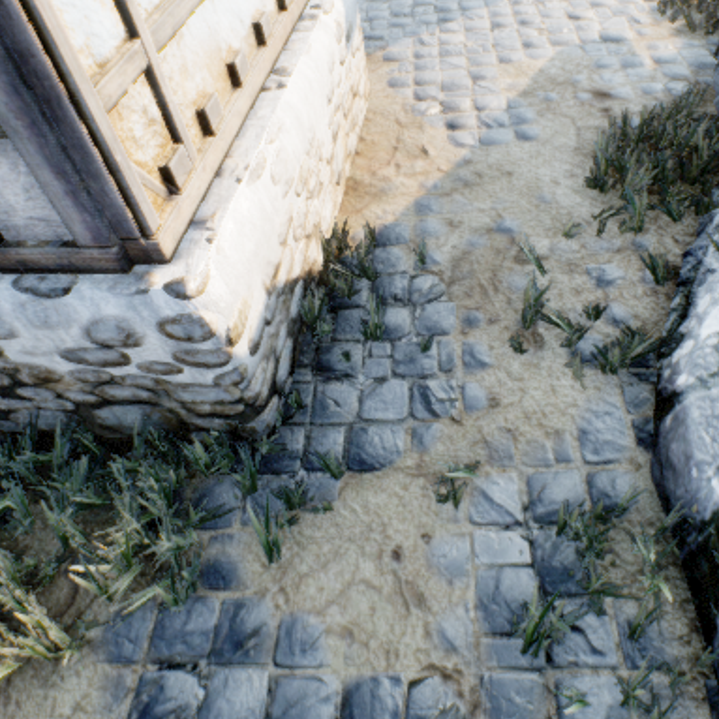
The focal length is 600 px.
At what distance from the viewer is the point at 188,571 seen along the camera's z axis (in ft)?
8.45

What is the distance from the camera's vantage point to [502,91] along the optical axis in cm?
462

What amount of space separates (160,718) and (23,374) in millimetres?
1484

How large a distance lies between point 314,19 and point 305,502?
295 centimetres

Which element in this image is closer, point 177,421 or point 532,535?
point 532,535

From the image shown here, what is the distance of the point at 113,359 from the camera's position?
2.57 metres

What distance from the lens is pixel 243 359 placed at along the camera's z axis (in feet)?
8.42

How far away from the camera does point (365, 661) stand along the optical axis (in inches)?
94.4

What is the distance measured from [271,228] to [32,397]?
4.47 ft

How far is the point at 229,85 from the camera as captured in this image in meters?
2.86

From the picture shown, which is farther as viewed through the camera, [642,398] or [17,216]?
[642,398]

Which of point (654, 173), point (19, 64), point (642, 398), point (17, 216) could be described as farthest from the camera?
point (654, 173)

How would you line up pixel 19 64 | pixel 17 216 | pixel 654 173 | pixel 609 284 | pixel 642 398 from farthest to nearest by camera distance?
pixel 654 173, pixel 609 284, pixel 642 398, pixel 17 216, pixel 19 64

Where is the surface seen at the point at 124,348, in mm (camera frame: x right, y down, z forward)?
(-940, -66, 2489)

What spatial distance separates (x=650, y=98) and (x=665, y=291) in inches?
80.6

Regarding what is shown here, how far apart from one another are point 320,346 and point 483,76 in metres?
3.06

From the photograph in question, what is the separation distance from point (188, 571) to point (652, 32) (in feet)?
18.0

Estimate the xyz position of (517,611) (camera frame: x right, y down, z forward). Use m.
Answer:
(0.60, 0.92, 2.41)

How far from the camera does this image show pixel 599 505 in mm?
2473

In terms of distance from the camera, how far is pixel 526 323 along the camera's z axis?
312 cm

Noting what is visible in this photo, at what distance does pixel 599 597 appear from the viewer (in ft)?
7.73

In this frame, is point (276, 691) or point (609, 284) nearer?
point (276, 691)

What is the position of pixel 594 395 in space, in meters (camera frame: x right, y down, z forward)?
(1.12, 0.15, 2.87)
